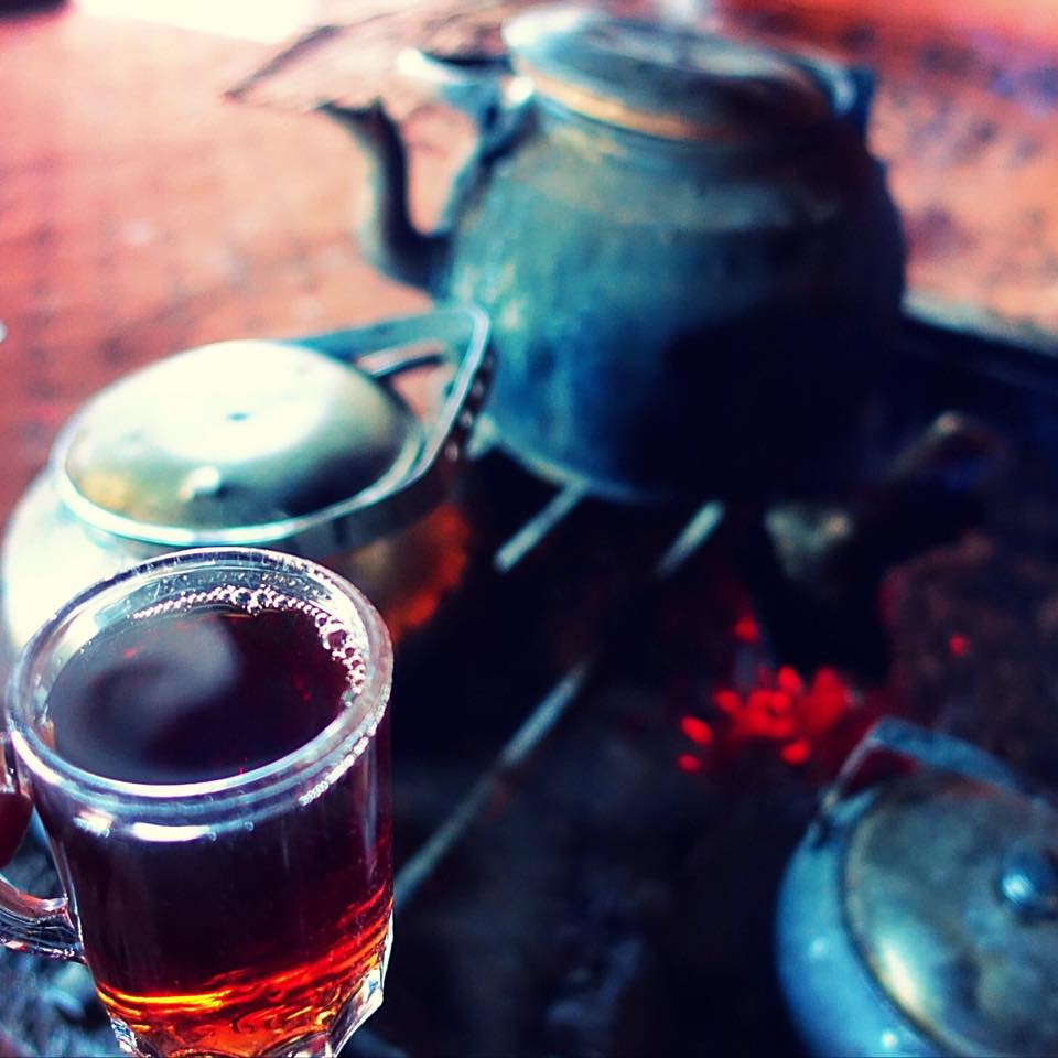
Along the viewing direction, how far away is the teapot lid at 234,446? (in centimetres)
44 cm

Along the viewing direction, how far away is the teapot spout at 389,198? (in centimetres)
58 cm

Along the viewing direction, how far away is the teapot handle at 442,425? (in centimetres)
46 cm

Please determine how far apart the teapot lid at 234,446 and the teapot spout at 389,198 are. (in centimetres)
17 cm

